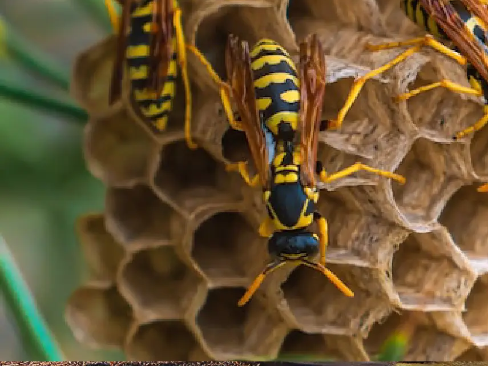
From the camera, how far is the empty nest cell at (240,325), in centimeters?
7.9

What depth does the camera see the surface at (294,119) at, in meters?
0.073

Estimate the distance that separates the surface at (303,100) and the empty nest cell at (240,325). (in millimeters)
18

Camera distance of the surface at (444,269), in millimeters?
73

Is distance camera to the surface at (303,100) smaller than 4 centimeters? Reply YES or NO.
NO

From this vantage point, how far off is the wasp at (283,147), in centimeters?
7.3

